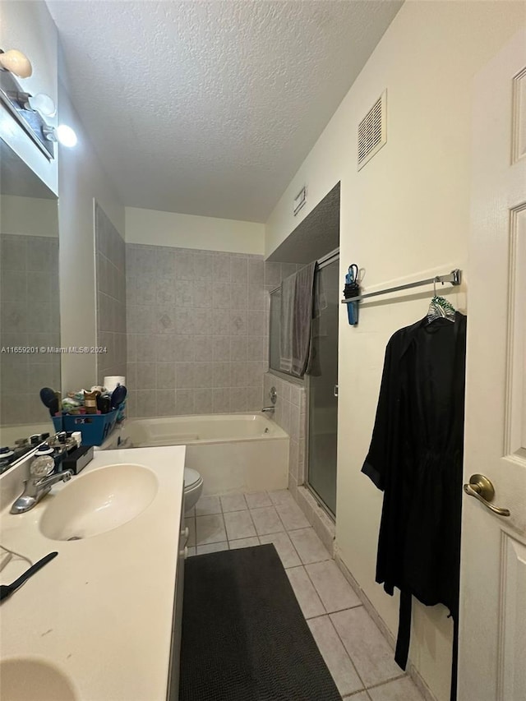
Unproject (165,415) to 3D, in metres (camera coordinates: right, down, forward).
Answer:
(-1.03, 0.68, 2.95)

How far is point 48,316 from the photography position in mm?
1204

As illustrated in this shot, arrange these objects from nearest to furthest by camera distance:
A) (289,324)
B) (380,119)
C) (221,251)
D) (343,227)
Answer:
(380,119), (343,227), (289,324), (221,251)

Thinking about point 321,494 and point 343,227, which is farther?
point 321,494

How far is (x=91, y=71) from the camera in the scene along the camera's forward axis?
4.51 feet

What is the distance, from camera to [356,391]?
4.65ft

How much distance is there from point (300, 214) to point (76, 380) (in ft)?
6.11

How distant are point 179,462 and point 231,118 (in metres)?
1.90

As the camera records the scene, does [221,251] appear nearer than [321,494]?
No

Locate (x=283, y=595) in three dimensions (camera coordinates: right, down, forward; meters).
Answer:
(0.11, 1.26, 1.43)

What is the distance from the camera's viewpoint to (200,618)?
132 cm

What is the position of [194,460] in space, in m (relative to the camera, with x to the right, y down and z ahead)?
(-0.58, 0.93, 2.37)

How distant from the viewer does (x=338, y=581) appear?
59.6 inches

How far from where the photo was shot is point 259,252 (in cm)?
317

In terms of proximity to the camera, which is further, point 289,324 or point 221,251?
point 221,251

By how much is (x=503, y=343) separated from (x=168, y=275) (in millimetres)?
2840

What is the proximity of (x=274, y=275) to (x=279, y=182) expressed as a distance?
3.47ft

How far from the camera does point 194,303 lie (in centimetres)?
300

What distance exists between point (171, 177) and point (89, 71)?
0.89 metres

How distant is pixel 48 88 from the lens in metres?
1.16

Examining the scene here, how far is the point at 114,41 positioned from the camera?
1237 mm

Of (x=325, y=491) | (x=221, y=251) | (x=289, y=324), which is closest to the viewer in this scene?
(x=325, y=491)

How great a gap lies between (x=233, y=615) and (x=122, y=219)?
3129mm
